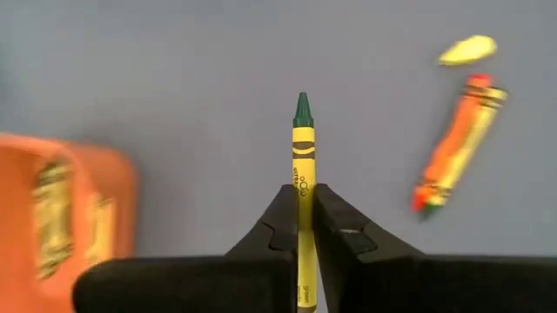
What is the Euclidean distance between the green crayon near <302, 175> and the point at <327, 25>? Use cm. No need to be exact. Just about 13 centimetres.
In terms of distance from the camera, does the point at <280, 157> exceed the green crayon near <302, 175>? yes
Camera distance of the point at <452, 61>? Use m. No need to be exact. 0.17 metres.
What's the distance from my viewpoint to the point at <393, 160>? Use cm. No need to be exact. The depth is 19 centimetres.
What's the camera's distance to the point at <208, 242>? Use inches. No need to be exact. Depth: 9 inches.
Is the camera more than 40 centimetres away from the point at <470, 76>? no
